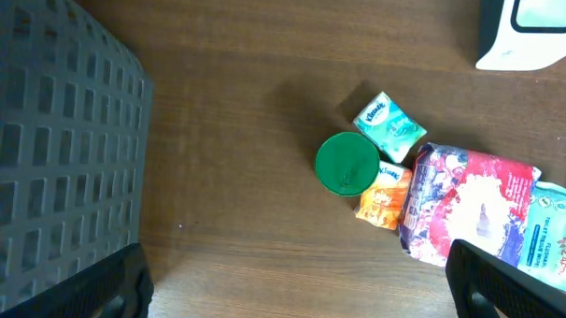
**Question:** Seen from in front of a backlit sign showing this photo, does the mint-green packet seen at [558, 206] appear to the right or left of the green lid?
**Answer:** right

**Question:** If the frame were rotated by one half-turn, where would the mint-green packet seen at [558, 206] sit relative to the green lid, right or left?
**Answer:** left

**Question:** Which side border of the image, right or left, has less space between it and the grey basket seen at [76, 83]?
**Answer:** left

